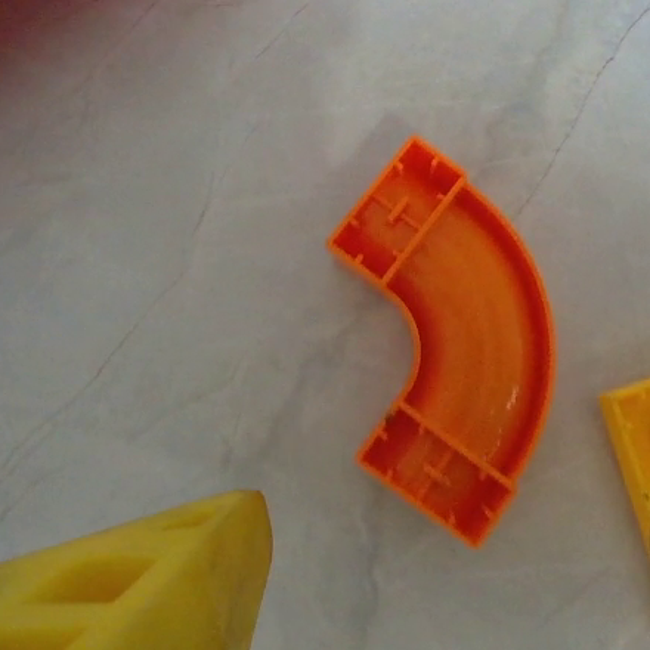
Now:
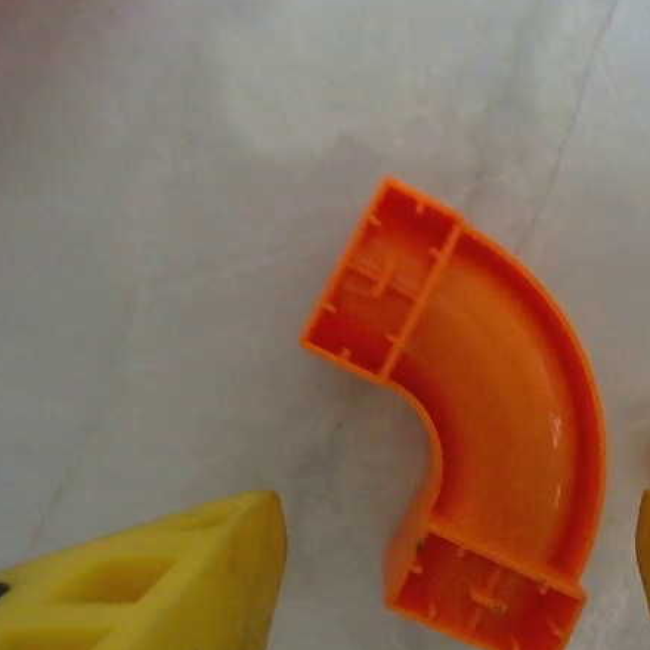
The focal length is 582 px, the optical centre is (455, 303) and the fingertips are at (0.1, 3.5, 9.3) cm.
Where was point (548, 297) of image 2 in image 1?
[526, 252]
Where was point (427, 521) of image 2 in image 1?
[399, 400]
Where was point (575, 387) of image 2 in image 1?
[536, 327]
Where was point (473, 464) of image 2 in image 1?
[444, 367]
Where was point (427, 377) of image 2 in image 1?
[419, 292]
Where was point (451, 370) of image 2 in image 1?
[438, 291]
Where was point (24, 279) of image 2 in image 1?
[132, 179]
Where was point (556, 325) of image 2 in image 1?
[528, 273]
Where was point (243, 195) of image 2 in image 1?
[304, 144]
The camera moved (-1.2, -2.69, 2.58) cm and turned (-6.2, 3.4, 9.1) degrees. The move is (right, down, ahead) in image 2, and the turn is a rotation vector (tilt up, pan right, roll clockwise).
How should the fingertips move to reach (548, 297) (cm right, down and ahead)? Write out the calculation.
Match in image 1: (526, 252)
Lens distortion: small
Corrected for the turn = (526, 252) rotated by (6.2, -3.4, -9.1) degrees = (478, 180)
Shift in y = 180 − 297 = -117 px
Pixels from centre = 180 − 303 = -123 px
Depth = (focal length × move down − pixels from centre × move ahead) / shift = (582 × (-2.69) − (-123) × 2.58) / (-117) = (-1565.58 − (-317.34)) / (-117) = -1248.24 / (-117) = 10.7 cm
Right of the camera = (x − centre x) × depth / focal length = (548 − 455) × 10.7 / 582 = 1.7 cm
Down from the camera = (y − centre y) × depth / focal length = (297 − 303) × 10.7 / 582 = -0.1 cm
From the fingertips = (right, down, depth) − fingertips = (1.7, -0.1, 10.7) − (0.1, 3.5, 9.3) = (1.6, -3.6, 1.4) cm
If I closed now, would that point be between the fingertips? no
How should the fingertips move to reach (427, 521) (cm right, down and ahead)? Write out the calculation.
Match in image 1: (399, 400)
Lens distortion: small
Corrected for the turn = (399, 400) rotated by (6.2, -3.4, -9.1) degrees = (376, 347)
Shift in y = 347 − 521 = -174 px
Pixels from centre = 347 − 303 = 44 px
Depth = (focal length × move down − pixels from centre × move ahead) / shift = (582 × (-2.69) − 44 × 2.58) / (-174) = (-1565.58 − 113.52) / (-174) = -1679.1 / (-174) = 9.7 cm
Right of the camera = (x − centre x) × depth / focal length = (427 − 455) × 9.7 / 582 = -0.5 cm
Down from the camera = (y − centre y) × depth / focal length = (521 − 303) × 9.7 / 582 = 3.6 cm
From the fingertips = (right, down, depth) − fingertips = (-0.5, 3.6, 9.7) − (0.1, 3.5, 9.3) = (-0.6, 0.1, 0.4) cm
If I closed now, would that point be between the fingertips? yes
